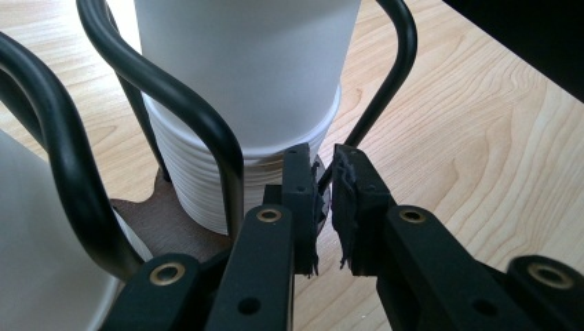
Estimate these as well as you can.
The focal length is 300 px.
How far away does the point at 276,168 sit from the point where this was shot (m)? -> 0.101
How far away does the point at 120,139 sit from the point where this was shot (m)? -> 0.198
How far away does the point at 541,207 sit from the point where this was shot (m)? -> 0.232
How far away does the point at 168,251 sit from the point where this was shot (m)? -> 0.160
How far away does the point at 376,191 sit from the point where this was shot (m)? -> 0.075
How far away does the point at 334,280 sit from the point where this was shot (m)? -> 0.176
